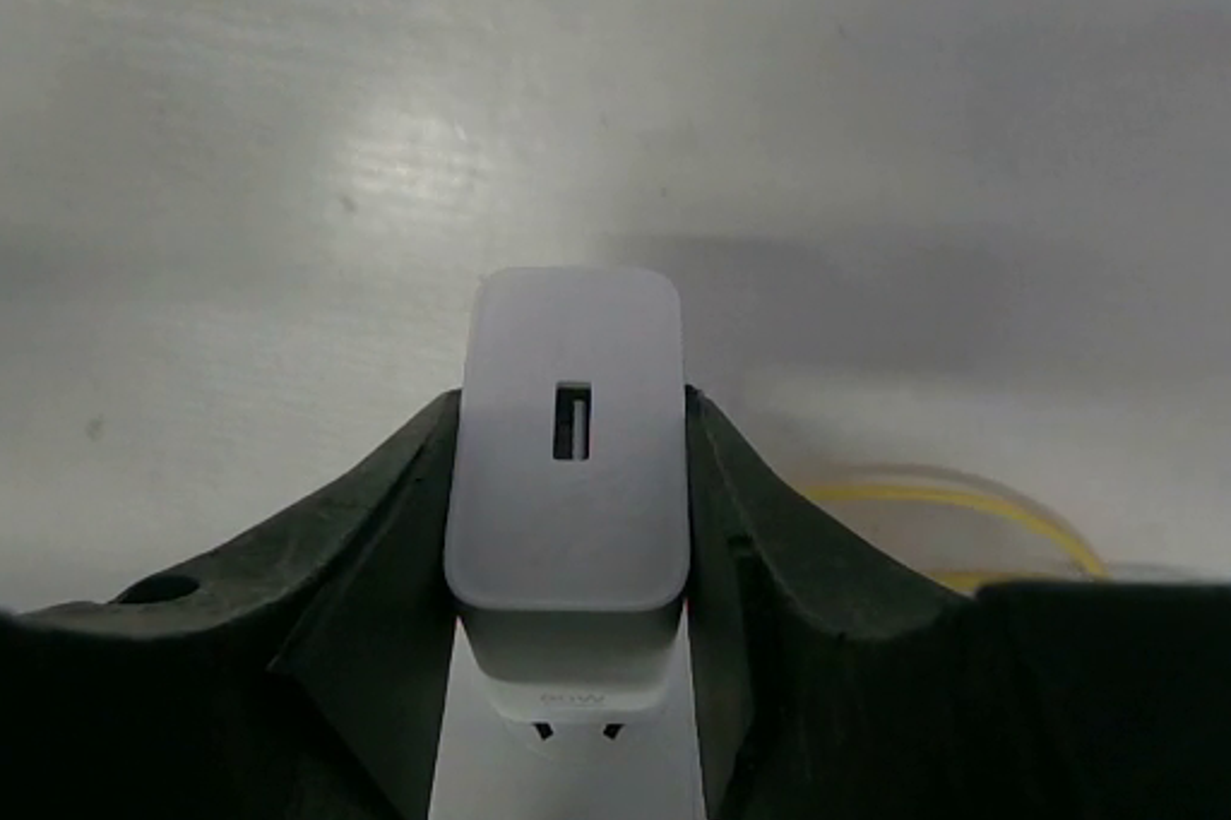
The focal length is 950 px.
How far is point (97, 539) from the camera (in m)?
0.229
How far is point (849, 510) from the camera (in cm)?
21.5
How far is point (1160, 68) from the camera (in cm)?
17.6
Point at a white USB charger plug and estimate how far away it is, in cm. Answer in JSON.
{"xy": [563, 424], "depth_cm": 13.4}
